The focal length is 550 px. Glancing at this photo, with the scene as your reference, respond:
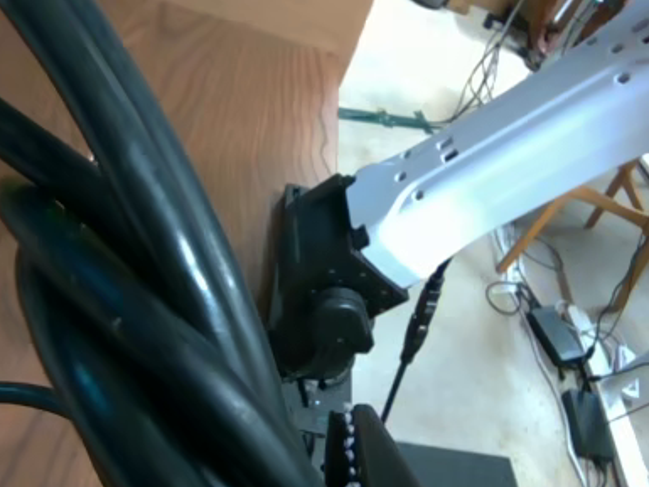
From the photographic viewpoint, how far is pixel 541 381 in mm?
1728

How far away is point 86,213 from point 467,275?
1.961 metres

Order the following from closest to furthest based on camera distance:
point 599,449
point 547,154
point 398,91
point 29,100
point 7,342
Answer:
point 547,154 < point 7,342 < point 29,100 < point 599,449 < point 398,91

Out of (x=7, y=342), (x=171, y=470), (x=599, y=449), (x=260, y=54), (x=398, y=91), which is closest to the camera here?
(x=171, y=470)

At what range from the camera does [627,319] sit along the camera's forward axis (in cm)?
202.1

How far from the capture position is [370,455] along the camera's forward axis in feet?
0.246

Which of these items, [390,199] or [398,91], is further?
[398,91]

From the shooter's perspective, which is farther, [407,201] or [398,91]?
[398,91]

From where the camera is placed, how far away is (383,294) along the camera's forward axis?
32.4 centimetres

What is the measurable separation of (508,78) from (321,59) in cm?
256.6

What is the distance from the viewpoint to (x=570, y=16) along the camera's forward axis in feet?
9.172

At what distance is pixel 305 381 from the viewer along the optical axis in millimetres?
396

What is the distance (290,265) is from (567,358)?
1.670m

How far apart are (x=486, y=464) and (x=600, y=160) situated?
1.325 meters

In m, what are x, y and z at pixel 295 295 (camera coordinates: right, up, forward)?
(-0.017, -0.031, 0.325)

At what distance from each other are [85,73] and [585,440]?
5.954 feet

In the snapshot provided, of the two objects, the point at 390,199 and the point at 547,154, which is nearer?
the point at 547,154

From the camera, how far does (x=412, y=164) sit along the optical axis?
310mm

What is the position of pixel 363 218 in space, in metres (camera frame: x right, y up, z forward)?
(0.022, 0.014, 0.311)

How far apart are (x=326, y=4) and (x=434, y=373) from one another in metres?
1.145

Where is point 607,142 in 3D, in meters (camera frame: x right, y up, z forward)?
(0.137, 0.049, 0.265)

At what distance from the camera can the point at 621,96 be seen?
25.1 centimetres

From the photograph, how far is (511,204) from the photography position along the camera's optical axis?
0.953 ft
